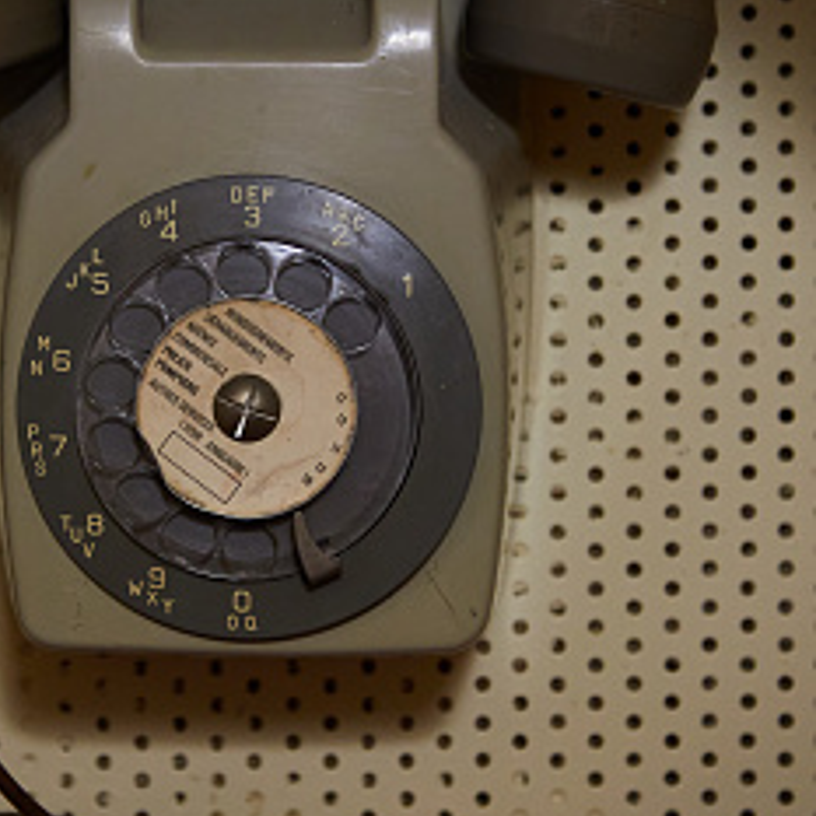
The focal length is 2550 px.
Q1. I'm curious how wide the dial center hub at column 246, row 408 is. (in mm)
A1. 55 mm.

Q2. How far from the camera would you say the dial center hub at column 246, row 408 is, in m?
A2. 0.639 m.

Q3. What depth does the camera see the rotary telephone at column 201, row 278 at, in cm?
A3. 64.5 cm.

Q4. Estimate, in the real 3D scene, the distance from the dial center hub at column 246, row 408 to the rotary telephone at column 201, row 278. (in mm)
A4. 35 mm.

